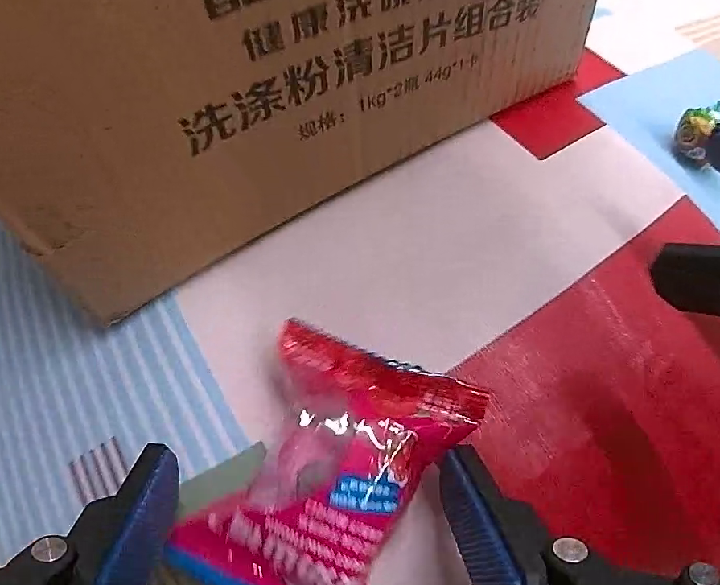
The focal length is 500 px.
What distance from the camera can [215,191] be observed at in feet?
0.443

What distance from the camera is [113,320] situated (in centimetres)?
14.7

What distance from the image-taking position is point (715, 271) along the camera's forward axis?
0.089m

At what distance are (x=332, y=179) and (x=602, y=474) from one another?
0.408 feet

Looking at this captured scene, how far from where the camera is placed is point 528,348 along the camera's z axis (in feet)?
0.467

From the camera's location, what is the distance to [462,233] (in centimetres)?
16.5

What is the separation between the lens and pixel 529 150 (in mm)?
184

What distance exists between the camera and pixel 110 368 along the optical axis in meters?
0.146

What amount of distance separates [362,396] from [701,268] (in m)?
0.087

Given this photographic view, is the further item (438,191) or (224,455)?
(438,191)

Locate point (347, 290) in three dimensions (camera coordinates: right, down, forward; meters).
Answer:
(-0.004, -0.001, 0.156)

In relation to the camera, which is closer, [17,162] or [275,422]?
[17,162]

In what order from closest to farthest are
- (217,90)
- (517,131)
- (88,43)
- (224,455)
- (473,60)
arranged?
1. (88,43)
2. (217,90)
3. (224,455)
4. (473,60)
5. (517,131)

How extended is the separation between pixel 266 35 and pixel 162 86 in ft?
0.090

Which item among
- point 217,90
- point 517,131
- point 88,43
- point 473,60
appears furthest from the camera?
point 517,131

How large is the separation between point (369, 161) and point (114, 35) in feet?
0.323

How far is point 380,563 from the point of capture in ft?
0.374

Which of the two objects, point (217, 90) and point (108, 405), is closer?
point (217, 90)

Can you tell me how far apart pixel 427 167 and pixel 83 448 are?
6.08 inches

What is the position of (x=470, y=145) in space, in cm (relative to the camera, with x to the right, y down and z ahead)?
(4.4, -5.8, 18.6)

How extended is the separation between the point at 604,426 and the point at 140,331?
0.149 metres

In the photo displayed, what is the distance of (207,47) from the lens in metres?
0.100

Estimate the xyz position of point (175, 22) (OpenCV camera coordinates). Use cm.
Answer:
(-3.8, -5.9, 9.0)
